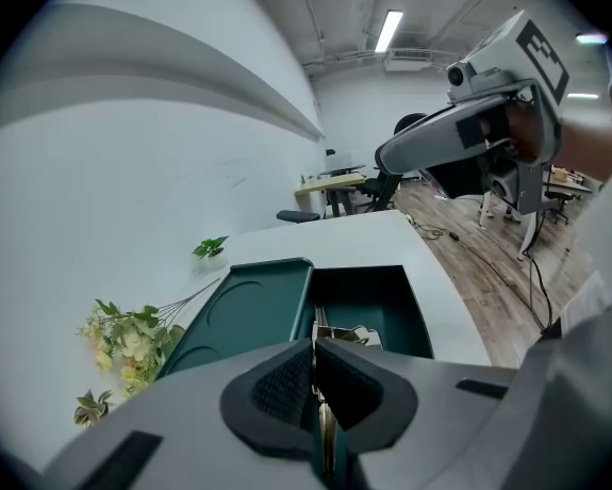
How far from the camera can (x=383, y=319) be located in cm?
18.1

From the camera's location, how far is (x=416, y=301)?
0.422 ft

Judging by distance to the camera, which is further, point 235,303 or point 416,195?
point 416,195

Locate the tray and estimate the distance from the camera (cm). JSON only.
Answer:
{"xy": [387, 306], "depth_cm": 19.3}

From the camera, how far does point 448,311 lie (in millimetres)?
153

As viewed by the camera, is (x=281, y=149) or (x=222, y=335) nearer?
(x=222, y=335)

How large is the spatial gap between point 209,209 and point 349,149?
12.613 ft

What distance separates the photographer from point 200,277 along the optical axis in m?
0.414

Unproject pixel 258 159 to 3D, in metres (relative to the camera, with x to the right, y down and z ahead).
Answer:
(-0.284, -0.512, 0.879)

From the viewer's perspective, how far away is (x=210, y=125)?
52.6cm

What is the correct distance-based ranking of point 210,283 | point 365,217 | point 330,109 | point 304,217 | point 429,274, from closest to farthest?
1. point 429,274
2. point 210,283
3. point 365,217
4. point 304,217
5. point 330,109

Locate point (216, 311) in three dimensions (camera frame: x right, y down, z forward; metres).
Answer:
(-0.113, 0.083, 0.178)

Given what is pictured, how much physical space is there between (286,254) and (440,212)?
7.987 ft

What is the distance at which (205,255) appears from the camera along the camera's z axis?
40.8 centimetres

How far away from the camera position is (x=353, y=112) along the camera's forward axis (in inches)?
119.50

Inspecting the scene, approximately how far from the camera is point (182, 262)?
0.394 meters

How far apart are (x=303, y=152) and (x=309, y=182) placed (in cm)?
56.7

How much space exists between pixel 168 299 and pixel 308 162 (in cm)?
219.9
